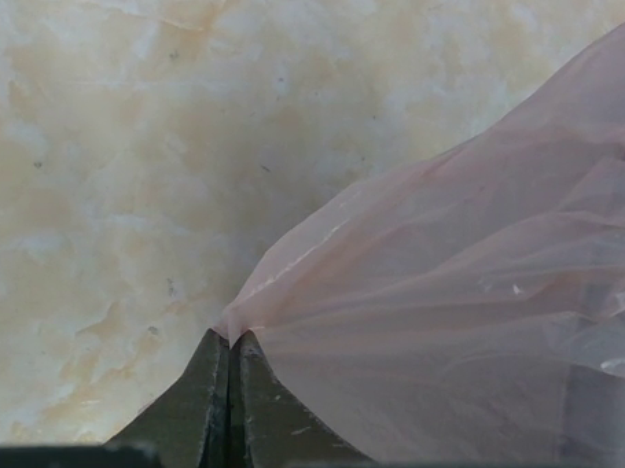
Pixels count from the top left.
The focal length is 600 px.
Identify the one closer to the camera: the point at (546, 77) or the point at (99, 257). the point at (99, 257)
In this photo, does the point at (144, 201) lie less than 21 centimetres from the point the shot was taken from? no
Tell me the distance from the viewpoint to the point at (278, 402). Round it. Say it as you would aloud. ten centimetres
How far apart are the point at (99, 257) and the point at (546, 77) in real space, point to point? Round it. Say it as you would aloud. thirty-four centimetres
Of the two, the point at (190, 419) and the point at (11, 81), which is closest to the camera? the point at (190, 419)
need distance the point at (11, 81) to the point at (190, 419)
Round it. Say it as you would aloud. twenty-eight centimetres
Distance from the point at (144, 201) to the point at (477, 103)? Round it. Say it as you would aloud. twenty-four centimetres
